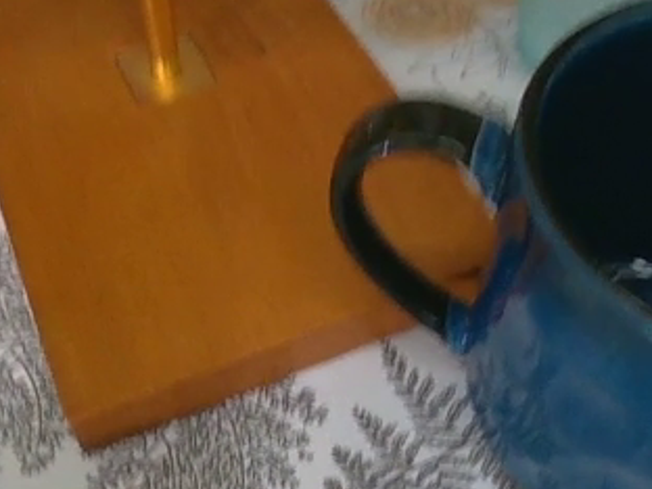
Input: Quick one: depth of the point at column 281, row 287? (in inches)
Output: 8.2
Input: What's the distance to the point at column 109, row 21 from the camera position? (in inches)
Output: 10.8
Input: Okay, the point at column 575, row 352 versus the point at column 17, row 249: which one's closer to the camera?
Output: point at column 575, row 352
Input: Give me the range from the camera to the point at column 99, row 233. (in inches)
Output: 8.7
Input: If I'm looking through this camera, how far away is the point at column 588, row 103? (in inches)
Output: 6.8
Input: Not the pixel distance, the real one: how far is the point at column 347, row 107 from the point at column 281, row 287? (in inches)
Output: 2.6
